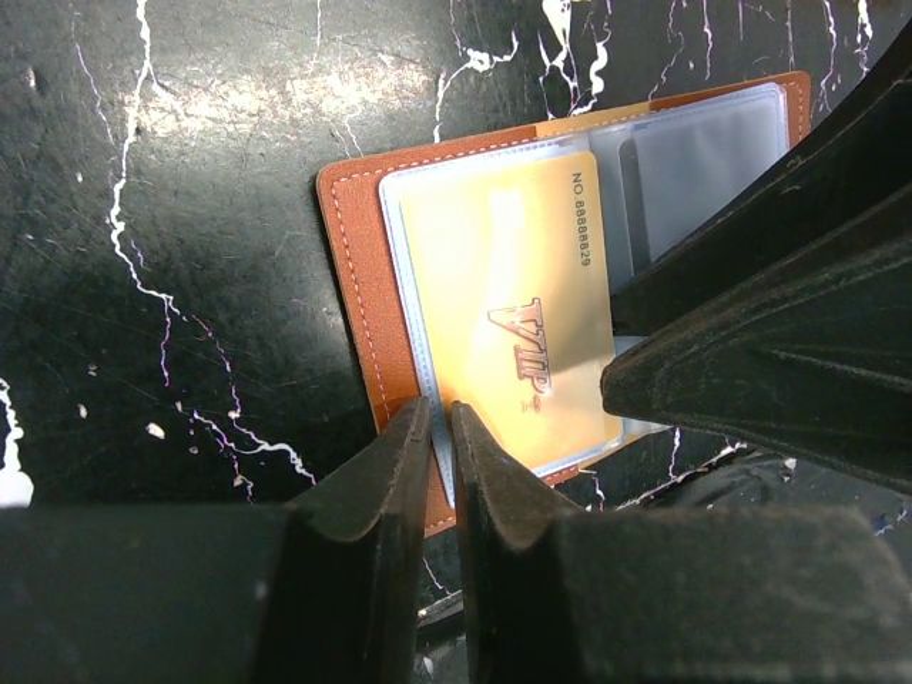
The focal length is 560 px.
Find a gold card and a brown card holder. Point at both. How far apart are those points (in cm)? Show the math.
Gold card: pixel (505, 241), depth ~ 14.4 cm
Brown card holder: pixel (346, 184), depth ~ 13.0 cm
Gap across the image ~ 4.0 cm
Depth gap = 14.4 - 13.0 = 1.4 cm
Total distance = sqrt(gap across the image**2 + depth gap**2) = sqrt(4.0**2 + 1.4**2) = 4.2 cm
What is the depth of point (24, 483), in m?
0.119
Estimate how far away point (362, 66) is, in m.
0.131
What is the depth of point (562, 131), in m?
0.146
